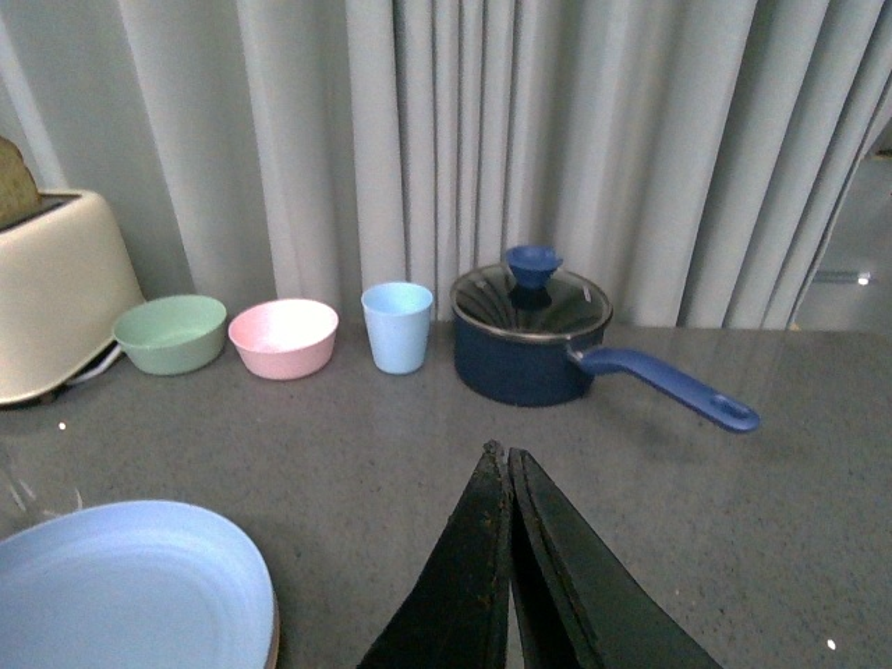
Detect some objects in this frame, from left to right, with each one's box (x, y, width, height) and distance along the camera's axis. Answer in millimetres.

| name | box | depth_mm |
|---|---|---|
| cream toaster | [0, 191, 144, 215] | 579 |
| bread slice | [0, 137, 40, 93] | 598 |
| gray curtain | [0, 0, 892, 328] | 599 |
| clear glass | [0, 442, 84, 97] | 464 |
| light blue plate | [0, 500, 277, 169] | 370 |
| green bowl | [113, 295, 114, 80] | 664 |
| pink bowl | [229, 298, 110, 82] | 663 |
| light blue cup | [361, 282, 72, 93] | 592 |
| dark blue saucepan | [452, 247, 308, 185] | 541 |

